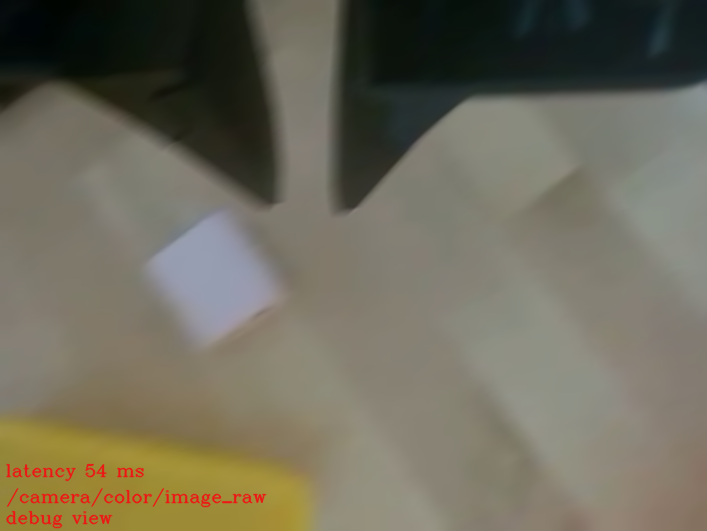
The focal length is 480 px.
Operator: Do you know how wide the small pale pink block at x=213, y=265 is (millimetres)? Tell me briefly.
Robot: About 44 millimetres across.
